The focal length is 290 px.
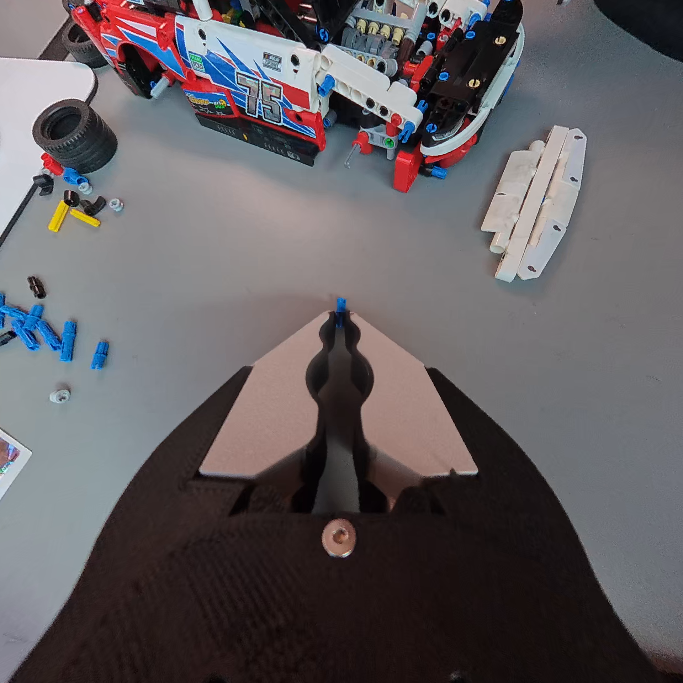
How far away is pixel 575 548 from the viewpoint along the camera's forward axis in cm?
5.2

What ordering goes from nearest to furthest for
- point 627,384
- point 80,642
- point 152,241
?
point 80,642, point 627,384, point 152,241

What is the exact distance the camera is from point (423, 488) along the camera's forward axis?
6.2 centimetres

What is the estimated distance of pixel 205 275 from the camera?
175mm

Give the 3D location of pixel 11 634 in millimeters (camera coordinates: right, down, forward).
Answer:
(-153, 135, 133)

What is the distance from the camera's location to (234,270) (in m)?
0.173

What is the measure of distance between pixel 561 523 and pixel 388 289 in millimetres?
123

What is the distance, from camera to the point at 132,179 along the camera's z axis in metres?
0.202

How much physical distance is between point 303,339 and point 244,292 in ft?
0.254

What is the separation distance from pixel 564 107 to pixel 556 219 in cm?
8.8

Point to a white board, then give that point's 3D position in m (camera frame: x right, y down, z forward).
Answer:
(33, 100), at (-0.249, -0.195, 0.232)

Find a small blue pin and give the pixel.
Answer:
(340, 308)

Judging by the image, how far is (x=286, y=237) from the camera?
0.176 metres

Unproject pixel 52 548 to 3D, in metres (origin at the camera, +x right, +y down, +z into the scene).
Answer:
(-0.142, 0.102, 0.141)

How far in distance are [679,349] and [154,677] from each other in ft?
0.686

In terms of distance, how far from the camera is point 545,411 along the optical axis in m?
0.133

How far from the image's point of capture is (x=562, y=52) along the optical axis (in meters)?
0.188

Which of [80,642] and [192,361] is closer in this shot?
[80,642]

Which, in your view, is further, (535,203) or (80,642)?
(535,203)

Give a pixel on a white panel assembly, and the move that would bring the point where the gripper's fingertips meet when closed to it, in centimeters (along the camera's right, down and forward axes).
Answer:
(536, 207), offset (10.5, -5.8, 0.1)
